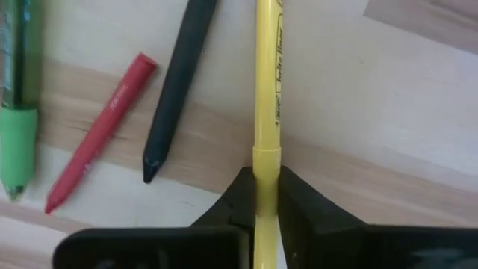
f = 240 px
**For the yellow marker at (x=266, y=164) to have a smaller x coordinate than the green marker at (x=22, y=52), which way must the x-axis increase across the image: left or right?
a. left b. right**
a

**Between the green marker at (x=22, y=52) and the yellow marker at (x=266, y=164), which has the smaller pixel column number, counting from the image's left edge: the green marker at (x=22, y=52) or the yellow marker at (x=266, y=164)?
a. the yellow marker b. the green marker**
b

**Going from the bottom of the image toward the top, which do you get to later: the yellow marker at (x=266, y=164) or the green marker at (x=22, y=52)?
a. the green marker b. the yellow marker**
a

